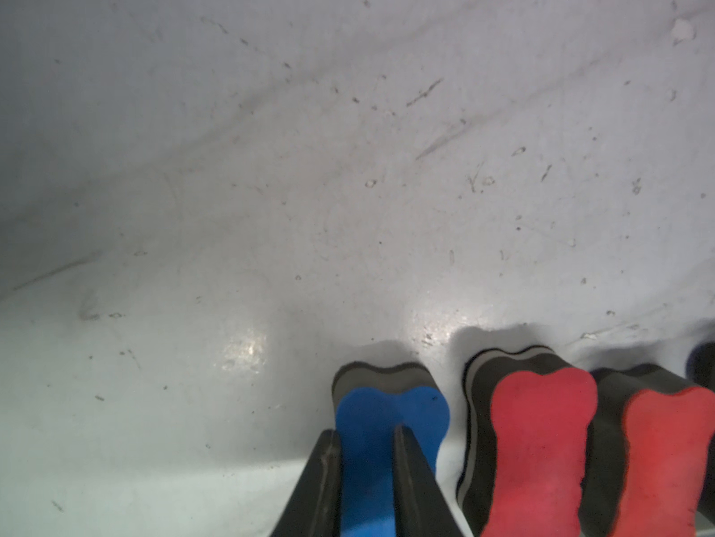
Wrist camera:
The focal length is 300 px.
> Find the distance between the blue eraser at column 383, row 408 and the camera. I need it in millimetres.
Around 86 millimetres.
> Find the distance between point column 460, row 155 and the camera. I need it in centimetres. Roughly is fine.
Around 9 centimetres.
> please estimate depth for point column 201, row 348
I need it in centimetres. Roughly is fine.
Around 10 centimetres.
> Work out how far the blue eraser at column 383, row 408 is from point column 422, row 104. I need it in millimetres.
Around 84 millimetres.
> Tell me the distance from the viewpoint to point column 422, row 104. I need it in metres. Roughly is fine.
Around 0.09 metres.
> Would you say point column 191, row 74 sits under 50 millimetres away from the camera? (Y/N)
N.
